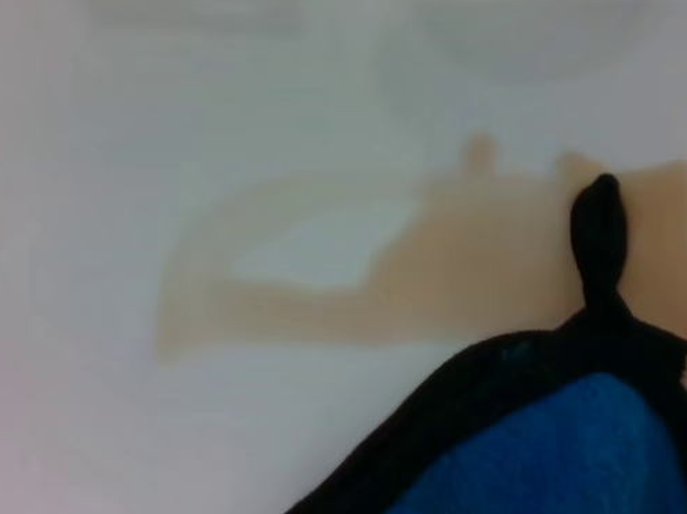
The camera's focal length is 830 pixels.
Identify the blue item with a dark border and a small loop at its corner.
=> It is a padded-looking cloth item, likely a pot holder or oven mitt.
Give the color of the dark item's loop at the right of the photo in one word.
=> Black
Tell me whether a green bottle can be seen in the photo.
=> No, there is no green bottle in view.
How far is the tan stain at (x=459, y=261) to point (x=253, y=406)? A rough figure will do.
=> 0.06 metres.
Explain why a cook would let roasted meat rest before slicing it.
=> Resting helps the meat keep its juices when it is sliced.
